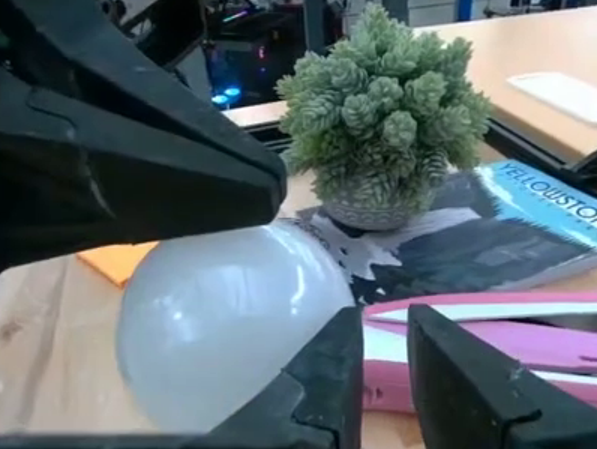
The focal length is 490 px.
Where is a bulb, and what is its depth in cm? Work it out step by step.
Position in the image: (236, 292)
Edge pixels: (132, 391), (300, 230)
Apparent size = sqrt((300 - 132)^2 + (391 - 230)^2) = 233 px
Real size: about 6.1 cm
Depth = focal length * real size / apparent size = 490 * 6.1 / 233 = 12.8 cm
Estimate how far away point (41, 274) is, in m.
0.370
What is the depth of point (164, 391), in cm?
12.1
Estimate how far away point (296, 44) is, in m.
2.725
